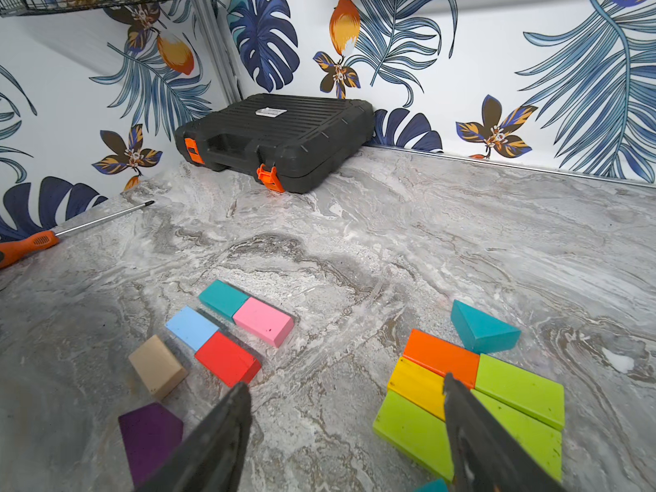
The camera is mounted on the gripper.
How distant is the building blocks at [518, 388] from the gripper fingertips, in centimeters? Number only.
18.9
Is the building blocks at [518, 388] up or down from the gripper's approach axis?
down
